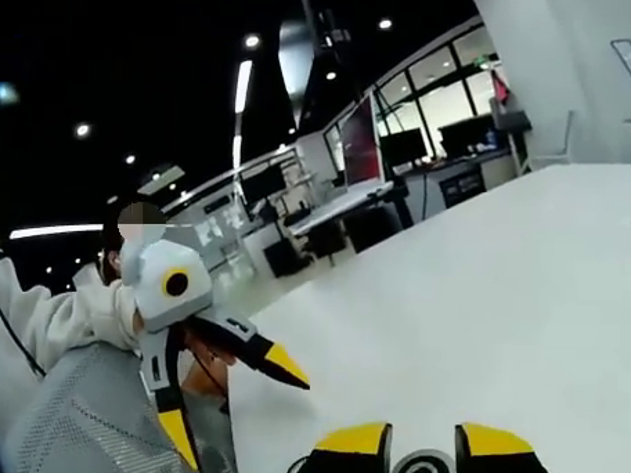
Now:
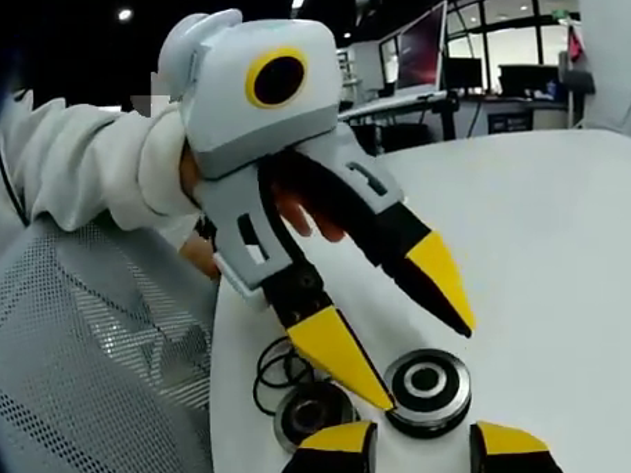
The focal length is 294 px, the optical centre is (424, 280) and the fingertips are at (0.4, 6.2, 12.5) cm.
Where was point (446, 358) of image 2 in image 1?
[435, 456]
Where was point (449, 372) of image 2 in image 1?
[439, 468]
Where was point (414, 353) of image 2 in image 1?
[409, 457]
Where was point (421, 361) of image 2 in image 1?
[416, 462]
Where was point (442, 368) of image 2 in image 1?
[433, 465]
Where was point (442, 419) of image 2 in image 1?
out of view
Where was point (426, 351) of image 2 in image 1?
[419, 454]
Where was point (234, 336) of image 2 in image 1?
[256, 448]
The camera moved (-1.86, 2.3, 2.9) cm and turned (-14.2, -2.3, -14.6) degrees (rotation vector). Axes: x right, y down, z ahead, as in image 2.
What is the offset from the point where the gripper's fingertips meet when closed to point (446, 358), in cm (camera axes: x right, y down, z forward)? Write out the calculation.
In image 1: (435, 456)
Lens distortion: too large to triangulate
Depth by eye ≈ 13.9 cm
Right of the camera = (x − centre x) × depth / focal length = (446 − 424) × 13.9 / 294 = 1.0 cm
Down from the camera = (y − centre y) × depth / focal length = (358 − 280) × 13.9 / 294 = 3.7 cm
From the fingertips = (right, down, depth) − fingertips = (1.0, 3.7, 13.9) − (0.4, 6.2, 12.5) = (0.6, -2.5, 1.4) cm
Is that point where the fingertips would close? no
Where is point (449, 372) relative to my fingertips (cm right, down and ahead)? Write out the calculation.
In image 1: (439, 468)
Lens distortion: too large to triangulate
Depth by eye ≈ 13.2 cm
Right of the camera ≈ 1.2 cm
Down from the camera ≈ 4.3 cm
From the fingertips = (right, down, depth) − fingertips = (1.2, 4.3, 13.2) − (0.4, 6.2, 12.5) = (0.8, -1.9, 0.7) cm
Is that point where the fingertips would close? no
